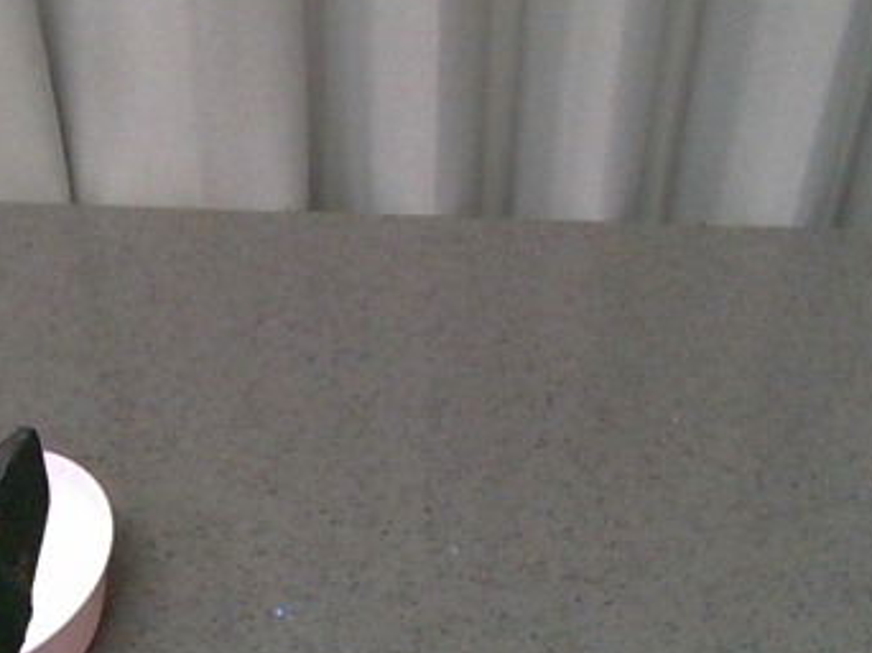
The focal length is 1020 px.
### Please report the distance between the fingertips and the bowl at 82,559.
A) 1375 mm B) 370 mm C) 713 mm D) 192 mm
B

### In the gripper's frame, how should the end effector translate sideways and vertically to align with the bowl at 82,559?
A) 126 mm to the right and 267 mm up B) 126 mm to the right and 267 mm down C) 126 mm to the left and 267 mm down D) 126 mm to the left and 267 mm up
C

